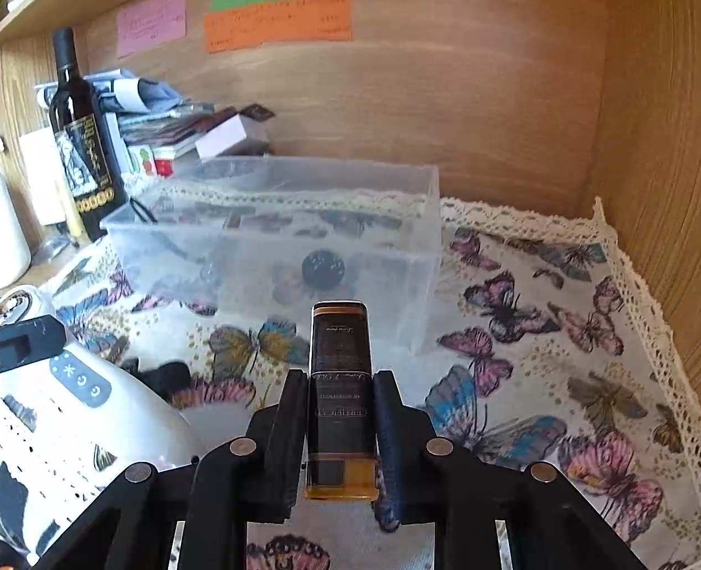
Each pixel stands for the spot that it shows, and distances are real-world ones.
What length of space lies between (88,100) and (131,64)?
0.605ft

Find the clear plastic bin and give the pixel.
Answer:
[290, 242]

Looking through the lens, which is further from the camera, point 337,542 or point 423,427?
point 337,542

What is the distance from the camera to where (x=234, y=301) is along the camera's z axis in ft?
0.790

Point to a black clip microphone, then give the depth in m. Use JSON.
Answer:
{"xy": [162, 375], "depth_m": 0.181}

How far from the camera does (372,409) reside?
0.104 m

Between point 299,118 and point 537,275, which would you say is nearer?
point 537,275

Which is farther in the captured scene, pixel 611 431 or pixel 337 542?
pixel 611 431

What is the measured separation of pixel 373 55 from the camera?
34.7cm

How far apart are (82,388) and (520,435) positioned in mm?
208

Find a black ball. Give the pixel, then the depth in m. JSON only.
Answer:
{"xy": [324, 267], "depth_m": 0.199}

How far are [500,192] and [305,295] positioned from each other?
0.324 m

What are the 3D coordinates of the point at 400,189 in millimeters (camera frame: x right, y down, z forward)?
(49, -95, 329)

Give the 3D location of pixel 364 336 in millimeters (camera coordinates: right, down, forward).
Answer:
(5, 19, 127)

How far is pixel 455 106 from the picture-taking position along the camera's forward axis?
0.363 metres

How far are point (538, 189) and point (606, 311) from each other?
0.206m

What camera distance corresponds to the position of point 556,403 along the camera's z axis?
167mm

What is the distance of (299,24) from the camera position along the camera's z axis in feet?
1.095

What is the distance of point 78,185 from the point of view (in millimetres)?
305

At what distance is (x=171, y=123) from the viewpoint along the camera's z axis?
0.334 m
